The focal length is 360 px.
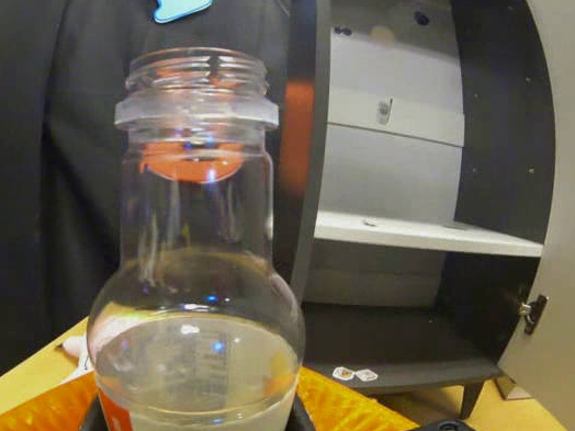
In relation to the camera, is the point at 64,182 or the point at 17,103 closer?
the point at 17,103

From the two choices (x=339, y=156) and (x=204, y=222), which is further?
(x=339, y=156)

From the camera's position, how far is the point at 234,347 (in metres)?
0.08

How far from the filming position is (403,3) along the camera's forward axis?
55.8 cm

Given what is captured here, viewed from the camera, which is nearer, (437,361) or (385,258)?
(437,361)

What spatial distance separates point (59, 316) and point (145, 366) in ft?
2.96

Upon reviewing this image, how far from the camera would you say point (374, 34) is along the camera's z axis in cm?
55.4

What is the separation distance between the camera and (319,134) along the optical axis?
29.8 centimetres

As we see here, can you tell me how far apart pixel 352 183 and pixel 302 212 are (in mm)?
285

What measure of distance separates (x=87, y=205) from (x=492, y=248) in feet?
2.56

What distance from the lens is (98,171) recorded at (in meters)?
0.70

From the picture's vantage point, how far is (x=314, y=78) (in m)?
0.29

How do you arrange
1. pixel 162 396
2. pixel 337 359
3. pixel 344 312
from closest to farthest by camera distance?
pixel 162 396 < pixel 337 359 < pixel 344 312

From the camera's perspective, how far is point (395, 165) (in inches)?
22.54

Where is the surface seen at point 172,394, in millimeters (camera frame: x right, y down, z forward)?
(-25, 50, 72)

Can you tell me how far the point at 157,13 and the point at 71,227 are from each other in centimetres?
65.4

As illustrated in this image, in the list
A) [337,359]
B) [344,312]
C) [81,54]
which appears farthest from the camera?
[81,54]

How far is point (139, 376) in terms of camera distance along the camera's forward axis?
0.239 ft

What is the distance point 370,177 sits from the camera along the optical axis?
0.57m

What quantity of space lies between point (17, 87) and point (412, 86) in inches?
31.99

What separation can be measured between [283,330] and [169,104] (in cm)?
7.2

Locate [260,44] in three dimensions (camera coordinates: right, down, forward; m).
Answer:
(-0.043, -0.456, 0.738)

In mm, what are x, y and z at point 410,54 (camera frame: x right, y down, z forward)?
(247, -330, 564)
